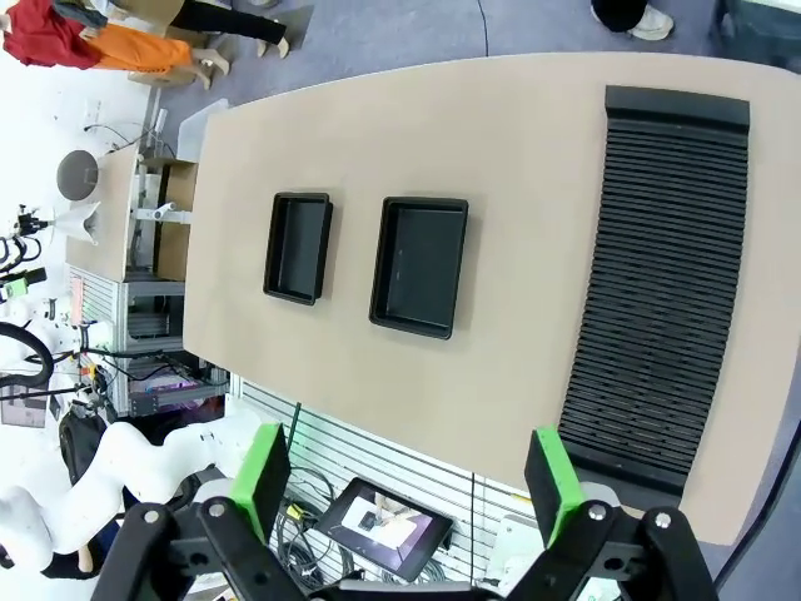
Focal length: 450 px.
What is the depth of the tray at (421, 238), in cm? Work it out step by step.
Physical span ≈ 18.9 cm
Opposite edges: (409, 331), (427, 198)
Span in the image = √((427 − 409)² + (331 − 198)²) = 134 px
Distance from the camera = focal length × physical span ÷ span in the image = 450 × 18.9 ÷ 134 = 63.5 cm
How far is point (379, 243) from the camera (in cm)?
66.0
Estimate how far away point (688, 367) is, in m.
0.429
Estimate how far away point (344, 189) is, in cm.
73.1
